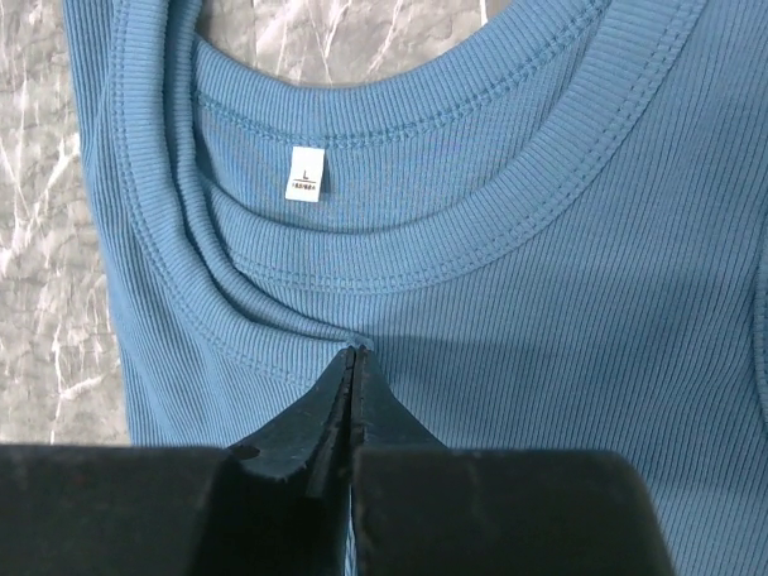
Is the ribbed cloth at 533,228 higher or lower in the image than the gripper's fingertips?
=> The ribbed cloth at 533,228 is higher in the image.
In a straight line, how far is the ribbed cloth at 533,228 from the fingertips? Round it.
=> About 0.06 m straight-line.
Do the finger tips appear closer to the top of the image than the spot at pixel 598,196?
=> No.
